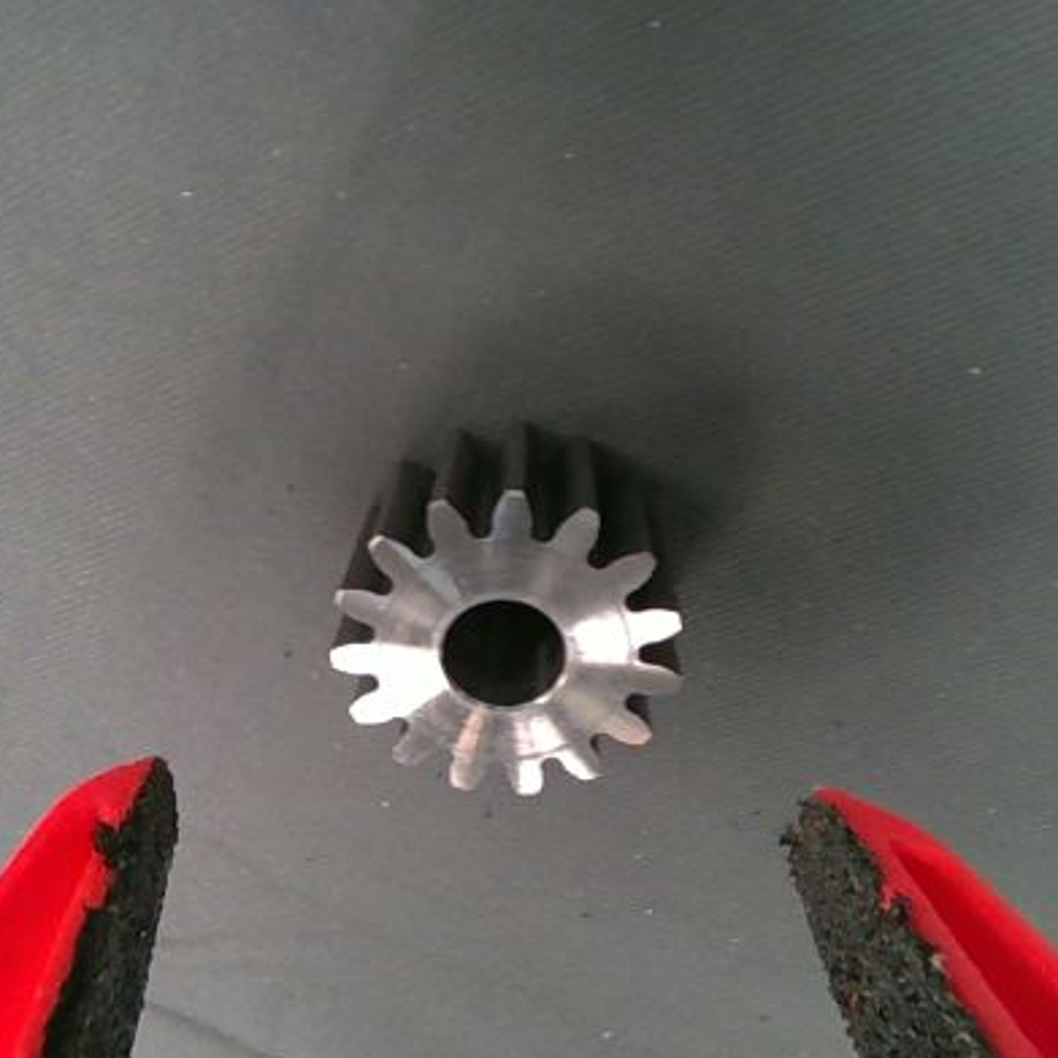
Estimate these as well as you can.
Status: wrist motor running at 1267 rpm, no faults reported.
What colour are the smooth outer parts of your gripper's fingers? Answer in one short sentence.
The smooth outer parts of the fingers are red.

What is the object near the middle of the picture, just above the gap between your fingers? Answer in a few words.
A metal gear

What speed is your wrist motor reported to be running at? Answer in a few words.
1267 rpm

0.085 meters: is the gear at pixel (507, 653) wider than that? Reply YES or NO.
NO

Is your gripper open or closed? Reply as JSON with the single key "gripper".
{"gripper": "open"}

